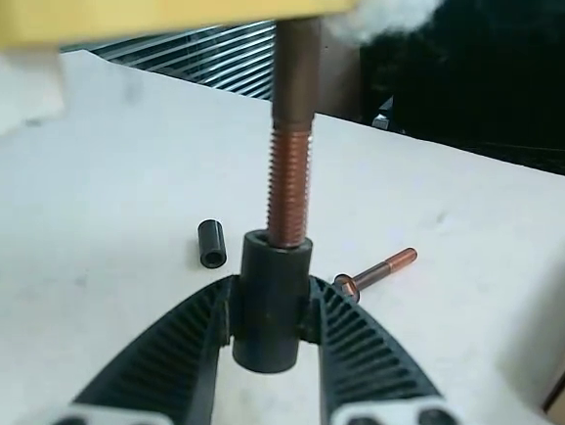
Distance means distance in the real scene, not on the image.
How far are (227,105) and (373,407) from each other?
528mm

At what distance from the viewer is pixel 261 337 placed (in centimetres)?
12.6

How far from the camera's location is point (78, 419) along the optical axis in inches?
2.89

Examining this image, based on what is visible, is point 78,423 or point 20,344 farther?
point 20,344

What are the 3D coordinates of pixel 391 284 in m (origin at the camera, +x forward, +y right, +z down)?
(0.298, 0.074, 0.049)

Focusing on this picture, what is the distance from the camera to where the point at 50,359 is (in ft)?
0.812

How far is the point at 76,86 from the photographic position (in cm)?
62.0

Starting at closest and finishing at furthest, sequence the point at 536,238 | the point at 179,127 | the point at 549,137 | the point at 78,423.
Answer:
1. the point at 78,423
2. the point at 536,238
3. the point at 179,127
4. the point at 549,137

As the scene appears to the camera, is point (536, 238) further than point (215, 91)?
No

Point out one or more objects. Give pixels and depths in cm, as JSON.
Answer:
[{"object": "loose black sleeve", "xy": [212, 244], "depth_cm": 30.8}, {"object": "loose copper bolt", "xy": [379, 271], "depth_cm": 29.1}]

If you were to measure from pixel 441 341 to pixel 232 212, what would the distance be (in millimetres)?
191

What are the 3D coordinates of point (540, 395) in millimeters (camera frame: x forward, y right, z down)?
(230, 136, 96)

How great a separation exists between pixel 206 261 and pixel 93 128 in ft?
0.951

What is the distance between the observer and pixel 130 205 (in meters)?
0.377

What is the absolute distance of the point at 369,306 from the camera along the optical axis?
0.281 metres

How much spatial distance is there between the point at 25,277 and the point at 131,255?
69mm

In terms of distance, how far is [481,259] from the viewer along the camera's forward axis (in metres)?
0.320

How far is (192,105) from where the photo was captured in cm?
56.9
